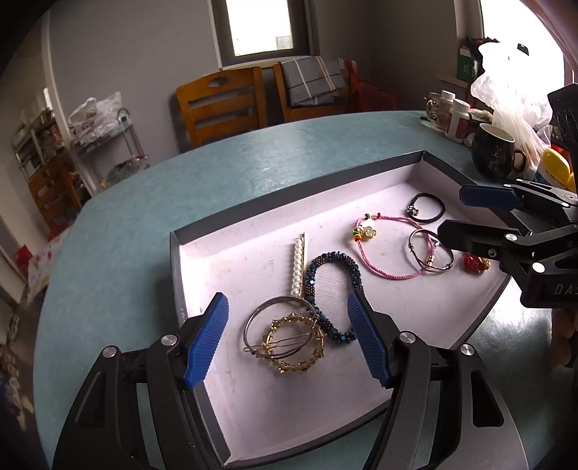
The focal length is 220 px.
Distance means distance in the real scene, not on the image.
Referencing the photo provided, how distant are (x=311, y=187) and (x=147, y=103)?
3.698 feet

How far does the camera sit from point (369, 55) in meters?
0.94

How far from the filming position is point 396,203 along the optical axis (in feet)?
0.72

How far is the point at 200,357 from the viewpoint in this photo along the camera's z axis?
7.2cm

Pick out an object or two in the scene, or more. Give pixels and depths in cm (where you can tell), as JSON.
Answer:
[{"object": "dark blue beaded bracelet", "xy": [334, 264]}, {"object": "white floor", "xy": [224, 253], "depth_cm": 19.4}, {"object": "gold ring hair clip", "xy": [294, 344]}, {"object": "black hair tie", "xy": [428, 206]}, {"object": "plastic bag", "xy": [513, 94]}, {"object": "pink cord bracelet", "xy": [365, 257]}]

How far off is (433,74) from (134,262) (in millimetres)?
1231

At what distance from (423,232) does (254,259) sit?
16.0 cm

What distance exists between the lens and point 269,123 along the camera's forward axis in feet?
3.38

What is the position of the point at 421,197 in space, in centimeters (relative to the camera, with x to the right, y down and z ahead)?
(15.3, -4.7, 22.3)

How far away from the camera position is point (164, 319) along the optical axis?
155 mm

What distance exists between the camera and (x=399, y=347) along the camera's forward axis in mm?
68

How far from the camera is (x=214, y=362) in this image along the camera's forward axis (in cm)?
12.9

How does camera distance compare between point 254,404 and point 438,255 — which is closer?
point 254,404

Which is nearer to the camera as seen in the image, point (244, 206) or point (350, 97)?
point (244, 206)

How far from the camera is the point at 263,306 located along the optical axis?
0.15 m

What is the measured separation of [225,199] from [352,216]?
0.15 meters

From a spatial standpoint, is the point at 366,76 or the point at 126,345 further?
the point at 366,76

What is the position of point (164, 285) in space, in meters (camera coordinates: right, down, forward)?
(-0.116, 0.043, 0.179)
